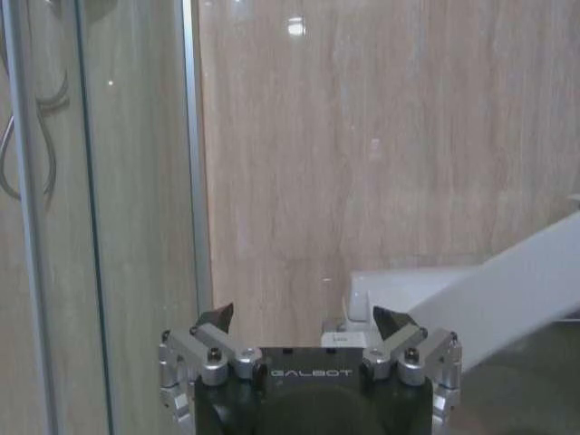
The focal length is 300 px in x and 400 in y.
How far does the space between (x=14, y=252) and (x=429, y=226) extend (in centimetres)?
111.5

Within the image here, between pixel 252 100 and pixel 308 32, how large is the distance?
191mm

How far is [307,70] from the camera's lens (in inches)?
28.80

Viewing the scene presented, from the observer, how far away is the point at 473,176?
70.2 centimetres

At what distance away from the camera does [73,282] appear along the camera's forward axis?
38.1 cm

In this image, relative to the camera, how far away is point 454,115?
70.5 cm

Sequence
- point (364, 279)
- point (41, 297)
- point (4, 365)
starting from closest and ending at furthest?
point (41, 297) → point (364, 279) → point (4, 365)

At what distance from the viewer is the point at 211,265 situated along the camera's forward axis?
75.8 cm

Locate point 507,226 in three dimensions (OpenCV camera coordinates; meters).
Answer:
(0.524, 0.002, 0.696)

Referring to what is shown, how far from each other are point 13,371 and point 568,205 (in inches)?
58.01

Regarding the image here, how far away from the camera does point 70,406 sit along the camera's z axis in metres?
0.363

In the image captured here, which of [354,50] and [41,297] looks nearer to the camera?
[41,297]

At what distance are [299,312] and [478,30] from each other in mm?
684

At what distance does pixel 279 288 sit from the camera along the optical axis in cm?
74.8

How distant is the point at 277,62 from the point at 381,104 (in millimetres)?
274

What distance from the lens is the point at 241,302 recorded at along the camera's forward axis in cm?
75.8

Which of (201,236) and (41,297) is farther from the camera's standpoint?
(201,236)

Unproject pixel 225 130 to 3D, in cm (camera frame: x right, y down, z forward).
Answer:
(-17.4, -18.3, 74.9)

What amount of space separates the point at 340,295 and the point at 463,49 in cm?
54.7

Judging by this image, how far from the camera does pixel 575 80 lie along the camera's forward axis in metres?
0.675

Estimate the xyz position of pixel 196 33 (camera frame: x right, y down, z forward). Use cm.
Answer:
(-24.2, -36.3, 72.6)

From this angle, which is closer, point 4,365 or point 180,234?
point 180,234

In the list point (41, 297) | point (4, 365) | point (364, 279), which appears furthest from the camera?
point (4, 365)
